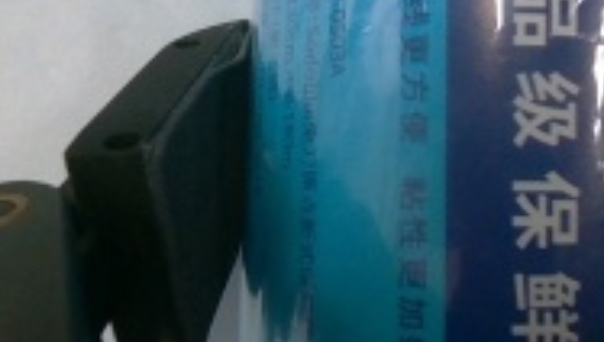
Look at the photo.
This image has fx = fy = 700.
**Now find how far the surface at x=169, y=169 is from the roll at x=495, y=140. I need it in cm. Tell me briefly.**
Best guess: 3.6 cm.

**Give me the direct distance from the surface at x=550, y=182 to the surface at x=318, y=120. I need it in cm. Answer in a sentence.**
It's about 2.6 cm.

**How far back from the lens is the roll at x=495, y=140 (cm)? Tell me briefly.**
6.8 cm from the camera.

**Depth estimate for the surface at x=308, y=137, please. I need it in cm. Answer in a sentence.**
It's roughly 7.9 cm from the lens.

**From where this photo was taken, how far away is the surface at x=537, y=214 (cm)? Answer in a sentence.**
It's about 6.7 cm away.

